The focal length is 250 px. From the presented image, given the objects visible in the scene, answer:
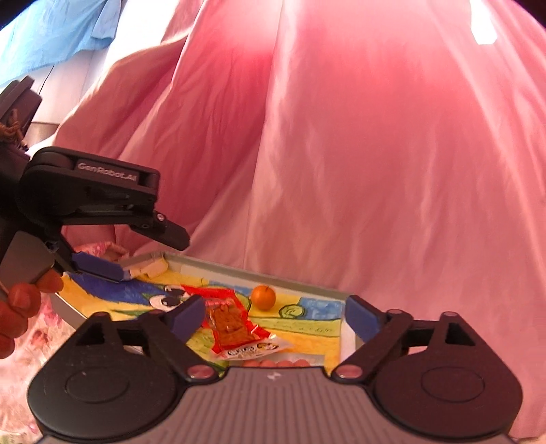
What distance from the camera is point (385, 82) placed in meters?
0.32

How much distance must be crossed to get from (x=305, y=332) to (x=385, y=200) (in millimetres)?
215

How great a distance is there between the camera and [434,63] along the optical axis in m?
0.31

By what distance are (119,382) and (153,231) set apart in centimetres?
13.0

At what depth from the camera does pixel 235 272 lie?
0.40m

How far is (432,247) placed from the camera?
0.32 metres

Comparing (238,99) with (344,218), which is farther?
(238,99)

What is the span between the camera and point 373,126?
33.1 centimetres

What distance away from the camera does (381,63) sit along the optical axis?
0.32 metres

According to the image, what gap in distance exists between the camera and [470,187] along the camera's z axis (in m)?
0.30

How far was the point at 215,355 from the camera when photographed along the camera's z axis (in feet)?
0.70

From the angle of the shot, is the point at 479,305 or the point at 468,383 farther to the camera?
the point at 479,305

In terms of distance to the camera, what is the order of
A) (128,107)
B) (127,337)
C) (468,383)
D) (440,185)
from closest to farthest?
(468,383)
(127,337)
(440,185)
(128,107)

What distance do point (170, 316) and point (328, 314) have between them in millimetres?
279

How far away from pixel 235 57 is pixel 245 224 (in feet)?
1.13

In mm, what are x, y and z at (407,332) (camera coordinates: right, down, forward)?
(44, 32, 73)

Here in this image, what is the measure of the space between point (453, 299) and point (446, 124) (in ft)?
0.90

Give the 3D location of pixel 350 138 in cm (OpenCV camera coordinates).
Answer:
(10.9, -14.2, 33.5)

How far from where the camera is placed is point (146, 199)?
0.13 m

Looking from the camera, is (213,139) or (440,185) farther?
(213,139)

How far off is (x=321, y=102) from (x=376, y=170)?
12.7cm

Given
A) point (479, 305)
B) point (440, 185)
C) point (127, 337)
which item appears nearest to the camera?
point (127, 337)

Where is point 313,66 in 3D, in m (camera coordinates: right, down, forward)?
(0.058, -0.258, 0.317)
